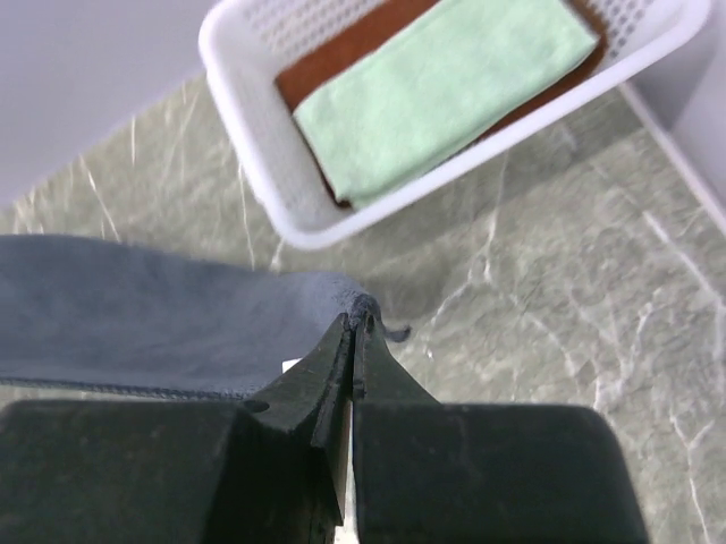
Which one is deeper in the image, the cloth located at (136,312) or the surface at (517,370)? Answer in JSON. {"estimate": "cloth located at (136,312)"}
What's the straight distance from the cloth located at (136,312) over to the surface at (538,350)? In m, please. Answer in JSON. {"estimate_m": 0.413}
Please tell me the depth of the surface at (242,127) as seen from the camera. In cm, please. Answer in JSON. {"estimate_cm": 38.3}
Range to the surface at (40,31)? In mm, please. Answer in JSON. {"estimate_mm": 441}
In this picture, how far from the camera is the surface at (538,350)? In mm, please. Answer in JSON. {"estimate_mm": 385}
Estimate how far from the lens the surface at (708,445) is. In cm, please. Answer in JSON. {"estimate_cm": 33.9}
